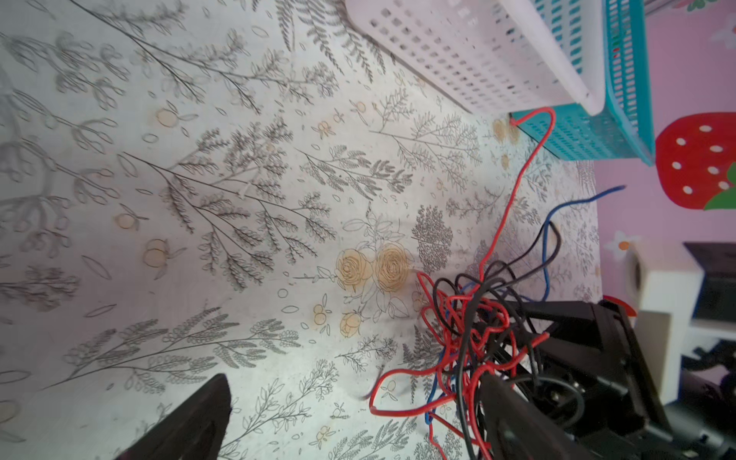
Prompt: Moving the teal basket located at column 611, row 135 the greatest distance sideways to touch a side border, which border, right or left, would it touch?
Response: Left.

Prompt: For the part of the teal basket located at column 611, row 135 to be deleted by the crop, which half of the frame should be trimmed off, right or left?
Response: Right.

